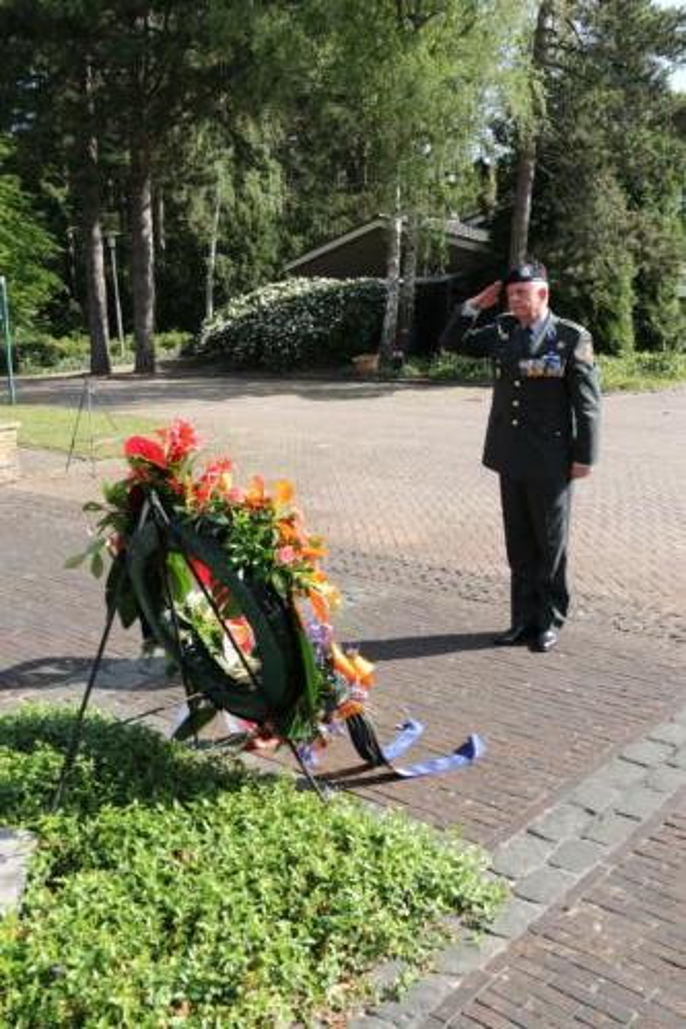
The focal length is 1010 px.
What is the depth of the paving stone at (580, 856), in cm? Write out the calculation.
Edges: (551, 858), (604, 858)
True span ≈ 18.9 cm
Span in the image = 604 − 551 = 53 px
Distance from the camera = focal length × true span ÷ span in the image = 1010 × 18.9 ÷ 53 = 360.2 cm
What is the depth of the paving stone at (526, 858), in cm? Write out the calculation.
Edges: (497, 873), (544, 840)
True span ≈ 20.5 cm
Span in the image = √((544 − 497)² + (873 − 840)²) = 57 px
Distance from the camera = focal length × true span ÷ span in the image = 1010 × 20.5 ÷ 57 = 363.2 cm
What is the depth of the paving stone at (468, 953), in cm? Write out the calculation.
Edges: (438, 971), (505, 941)
True span ≈ 22.2 cm
Span in the image = √((505 − 438)² + (971 − 941)²) = 73 px
Distance from the camera = focal length × true span ÷ span in the image = 1010 × 22.2 ÷ 73 = 307.2 cm
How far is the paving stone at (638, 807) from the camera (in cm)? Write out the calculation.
Edges: (615, 805), (663, 805)
True span ≈ 18.9 cm
Span in the image = 663 − 615 = 48 px
Distance from the camera = focal length × true span ÷ span in the image = 1010 × 18.9 ÷ 48 = 397.7 cm
